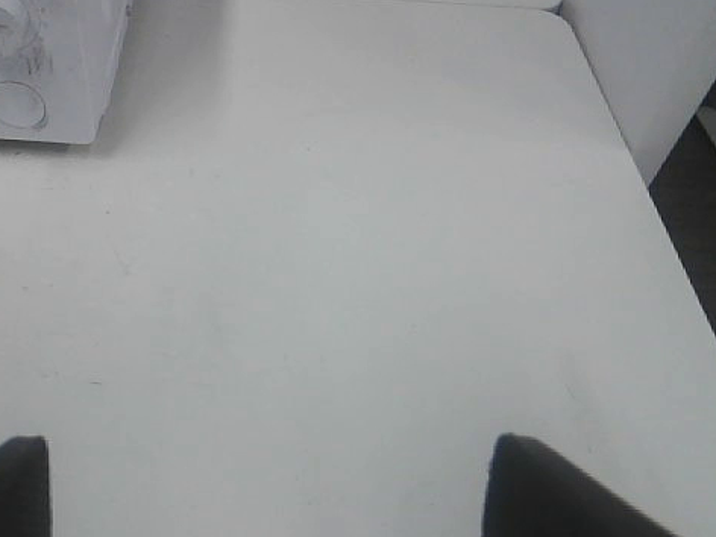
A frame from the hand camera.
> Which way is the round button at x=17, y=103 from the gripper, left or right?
The round button at x=17, y=103? left.
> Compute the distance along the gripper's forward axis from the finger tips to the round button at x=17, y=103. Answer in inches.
Estimated 15.5 in.
